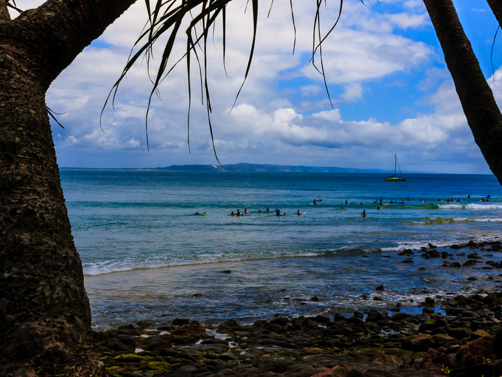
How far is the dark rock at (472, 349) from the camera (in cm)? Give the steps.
Edges: (455, 357), (493, 348)
Physical size: about 36.2 cm
Size in the image = sqrt((493 - 455)^2 + (357 - 348)^2) = 39 px
Focal length: about 540 px
Distance = focal length * physical size / size in the image = 540 * 36.2 / 39 = 501.2 cm
